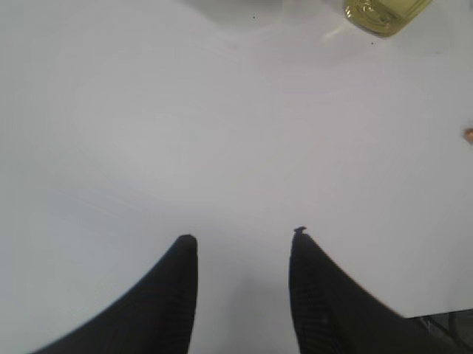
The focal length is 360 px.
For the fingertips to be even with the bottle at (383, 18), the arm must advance 26 centimetres.
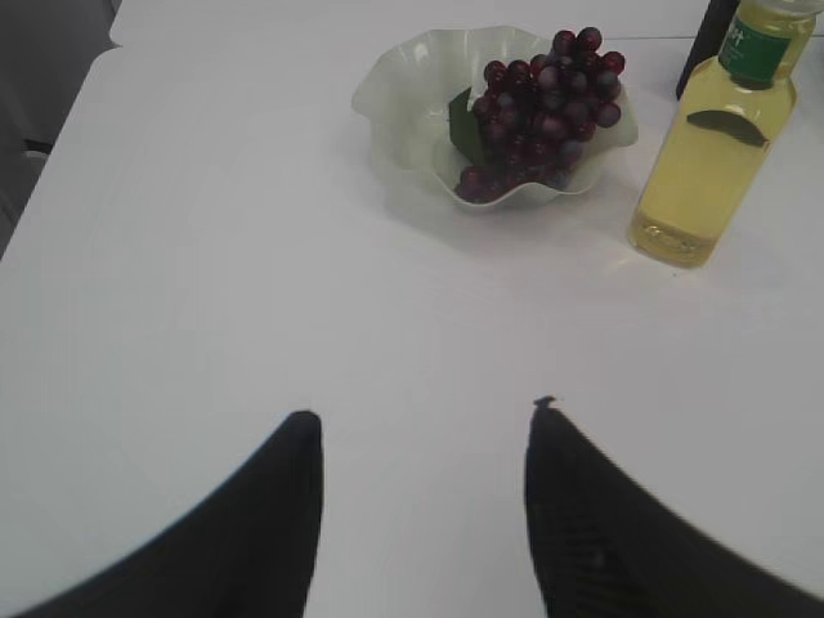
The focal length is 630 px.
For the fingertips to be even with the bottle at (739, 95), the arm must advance 27 centimetres.
